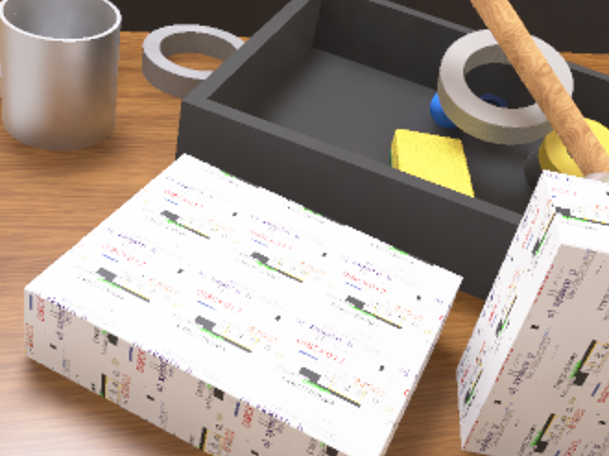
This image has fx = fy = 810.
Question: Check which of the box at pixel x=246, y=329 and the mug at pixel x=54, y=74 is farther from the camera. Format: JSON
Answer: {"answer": "mug"}

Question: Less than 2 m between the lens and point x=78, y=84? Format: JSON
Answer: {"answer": true}

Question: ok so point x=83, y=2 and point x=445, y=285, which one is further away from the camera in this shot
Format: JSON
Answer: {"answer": "point x=83, y=2"}

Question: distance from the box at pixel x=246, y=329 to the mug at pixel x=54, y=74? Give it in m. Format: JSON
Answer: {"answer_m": 0.271}

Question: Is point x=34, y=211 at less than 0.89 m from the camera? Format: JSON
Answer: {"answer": true}

